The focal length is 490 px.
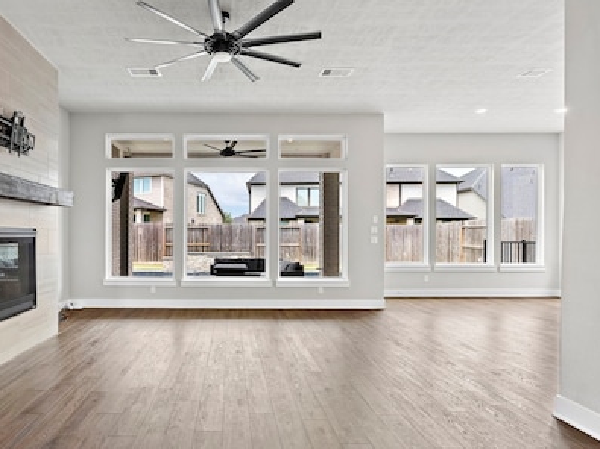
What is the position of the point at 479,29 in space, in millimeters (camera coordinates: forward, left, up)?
(4980, -1653, 1839)

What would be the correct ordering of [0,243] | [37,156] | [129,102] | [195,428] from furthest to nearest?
1. [129,102]
2. [37,156]
3. [0,243]
4. [195,428]

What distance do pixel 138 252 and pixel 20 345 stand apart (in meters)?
3.46

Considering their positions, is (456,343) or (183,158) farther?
(183,158)

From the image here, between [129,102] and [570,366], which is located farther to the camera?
[129,102]

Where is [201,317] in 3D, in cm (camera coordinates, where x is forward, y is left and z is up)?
(683, 143, -134)

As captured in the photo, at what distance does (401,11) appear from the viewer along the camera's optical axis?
4474mm

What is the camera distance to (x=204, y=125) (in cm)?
772

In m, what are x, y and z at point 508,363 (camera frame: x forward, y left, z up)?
(4.86, -1.90, -1.30)

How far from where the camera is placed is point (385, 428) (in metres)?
3.03

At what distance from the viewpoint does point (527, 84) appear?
6.86m

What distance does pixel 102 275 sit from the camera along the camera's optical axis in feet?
24.5

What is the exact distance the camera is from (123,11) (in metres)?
4.09

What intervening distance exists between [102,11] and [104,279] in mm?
4578

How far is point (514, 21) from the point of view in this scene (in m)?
4.85

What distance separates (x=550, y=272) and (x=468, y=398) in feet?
24.0

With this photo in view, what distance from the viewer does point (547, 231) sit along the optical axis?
1013 cm

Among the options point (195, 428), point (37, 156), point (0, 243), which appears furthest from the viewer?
point (37, 156)

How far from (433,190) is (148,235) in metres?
5.48

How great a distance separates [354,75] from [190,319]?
386cm

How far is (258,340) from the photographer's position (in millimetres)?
5437

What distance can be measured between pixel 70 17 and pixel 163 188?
3889 millimetres

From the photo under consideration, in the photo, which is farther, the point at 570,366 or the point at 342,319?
the point at 342,319
